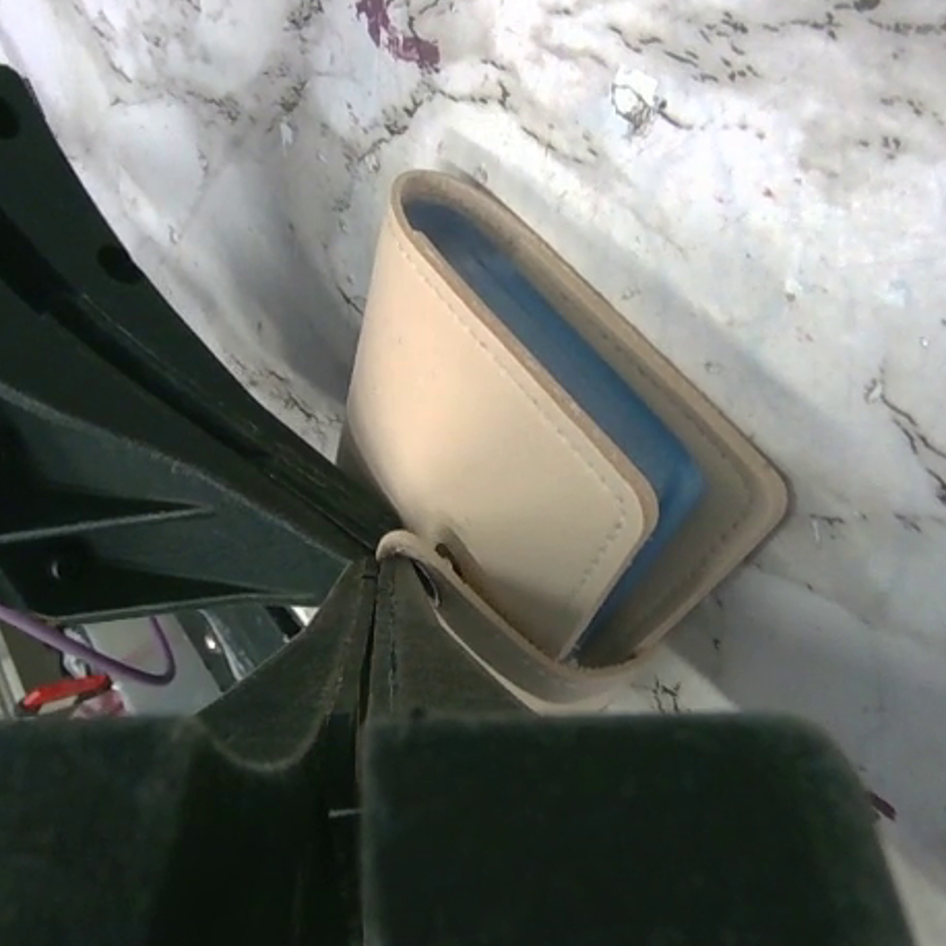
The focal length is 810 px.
| depth reading for the tan pouch @ (x=525, y=511) | 12 centimeters |
| the tan pouch @ (x=525, y=511) width (real) | 7 centimeters |
